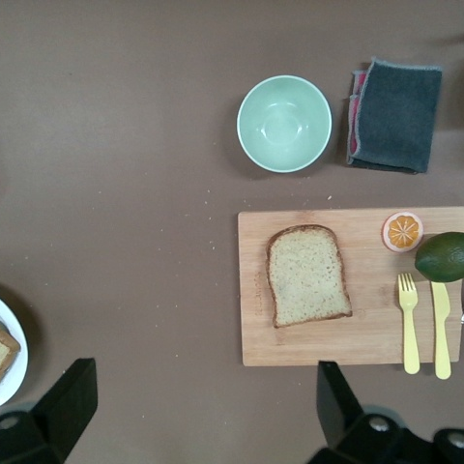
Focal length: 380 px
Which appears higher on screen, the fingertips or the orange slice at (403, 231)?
The orange slice at (403, 231)
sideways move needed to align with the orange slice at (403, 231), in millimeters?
Right: 252 mm
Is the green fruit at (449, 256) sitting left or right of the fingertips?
Right
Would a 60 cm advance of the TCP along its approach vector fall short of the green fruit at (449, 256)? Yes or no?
No
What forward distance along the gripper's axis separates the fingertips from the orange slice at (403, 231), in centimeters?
36.5 cm
